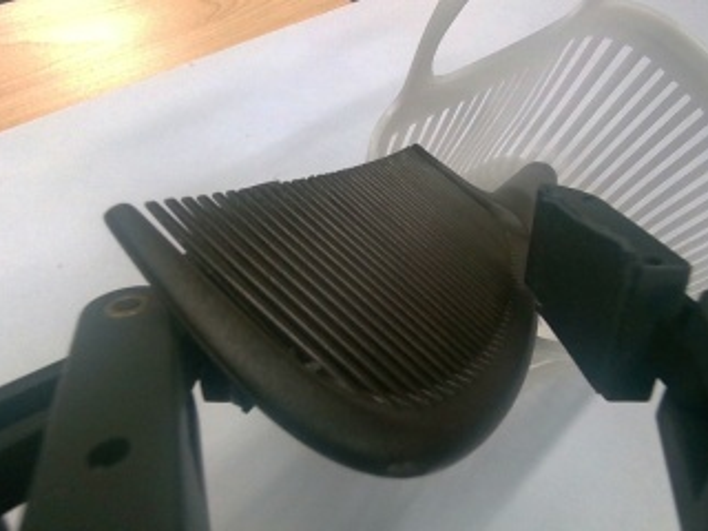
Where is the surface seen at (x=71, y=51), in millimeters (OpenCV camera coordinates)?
(-146, -111, 255)

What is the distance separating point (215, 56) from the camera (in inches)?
9.67

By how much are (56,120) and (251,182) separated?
3.50 inches

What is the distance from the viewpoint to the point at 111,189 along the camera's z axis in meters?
0.207

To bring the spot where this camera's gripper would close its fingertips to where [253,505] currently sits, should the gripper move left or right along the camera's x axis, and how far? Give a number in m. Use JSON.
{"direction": "left", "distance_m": 0.045}

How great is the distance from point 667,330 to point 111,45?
28.6 cm

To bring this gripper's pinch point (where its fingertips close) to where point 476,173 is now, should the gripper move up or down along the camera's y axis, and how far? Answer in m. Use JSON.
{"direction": "up", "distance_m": 0.039}

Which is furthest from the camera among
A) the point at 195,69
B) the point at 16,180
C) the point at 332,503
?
the point at 195,69

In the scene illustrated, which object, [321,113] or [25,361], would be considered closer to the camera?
[25,361]

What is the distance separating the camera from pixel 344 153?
0.234m

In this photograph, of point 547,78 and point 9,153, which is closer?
point 547,78

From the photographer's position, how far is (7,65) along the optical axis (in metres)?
0.246

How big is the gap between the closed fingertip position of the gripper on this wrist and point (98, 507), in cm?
7.4

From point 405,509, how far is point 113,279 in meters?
0.141

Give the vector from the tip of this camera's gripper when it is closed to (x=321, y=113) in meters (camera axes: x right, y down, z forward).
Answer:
(-0.026, -0.071, 0.134)

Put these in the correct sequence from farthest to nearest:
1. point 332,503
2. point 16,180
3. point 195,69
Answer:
1. point 195,69
2. point 16,180
3. point 332,503

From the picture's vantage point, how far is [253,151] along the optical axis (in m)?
0.226

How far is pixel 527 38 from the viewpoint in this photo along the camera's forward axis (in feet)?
0.473

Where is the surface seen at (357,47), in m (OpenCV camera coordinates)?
(0.002, -0.120, 0.264)

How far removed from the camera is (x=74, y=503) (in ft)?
0.164

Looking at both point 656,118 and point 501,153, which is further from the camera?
point 501,153

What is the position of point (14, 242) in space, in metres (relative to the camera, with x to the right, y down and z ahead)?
(-0.132, -0.009, 0.192)

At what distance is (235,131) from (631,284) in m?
0.194

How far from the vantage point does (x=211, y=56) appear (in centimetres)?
24.5

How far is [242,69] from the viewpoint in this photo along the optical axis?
0.245 metres

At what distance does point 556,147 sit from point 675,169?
0.054m

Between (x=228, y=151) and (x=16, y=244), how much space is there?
0.092 metres
